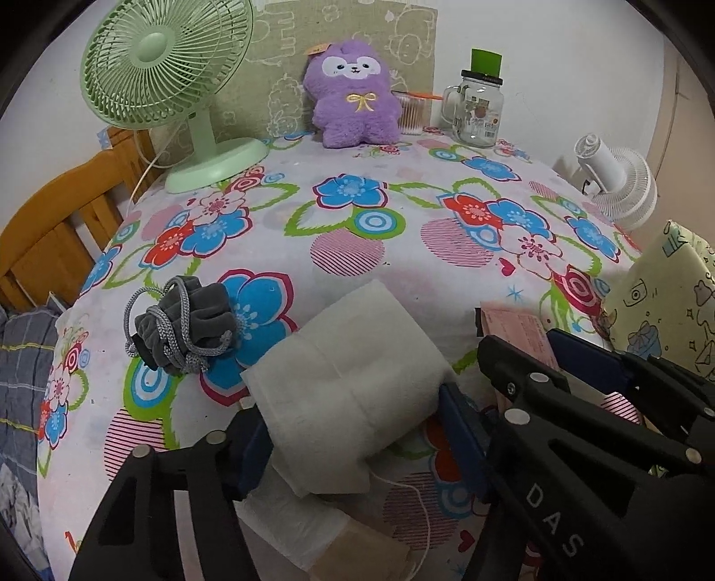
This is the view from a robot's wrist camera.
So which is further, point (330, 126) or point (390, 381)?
Point (330, 126).
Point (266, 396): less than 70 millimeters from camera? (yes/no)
No.
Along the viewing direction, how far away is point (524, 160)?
372 millimeters.
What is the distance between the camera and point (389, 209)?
233 millimeters.
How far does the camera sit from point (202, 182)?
294 millimeters.
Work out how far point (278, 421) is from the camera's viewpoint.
87 millimeters.
